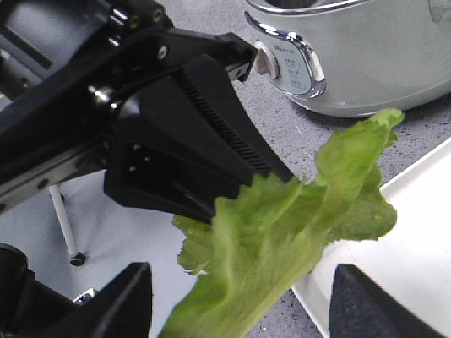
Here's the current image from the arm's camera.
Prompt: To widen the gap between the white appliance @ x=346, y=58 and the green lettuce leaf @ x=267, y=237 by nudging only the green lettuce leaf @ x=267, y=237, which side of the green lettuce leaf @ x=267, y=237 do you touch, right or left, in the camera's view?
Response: right

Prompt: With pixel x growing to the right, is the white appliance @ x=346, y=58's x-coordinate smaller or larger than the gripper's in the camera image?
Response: larger

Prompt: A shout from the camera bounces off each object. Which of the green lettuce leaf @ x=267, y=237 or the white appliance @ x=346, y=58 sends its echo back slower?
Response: the white appliance

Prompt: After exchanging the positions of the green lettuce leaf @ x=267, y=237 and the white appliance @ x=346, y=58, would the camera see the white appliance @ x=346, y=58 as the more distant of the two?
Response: no

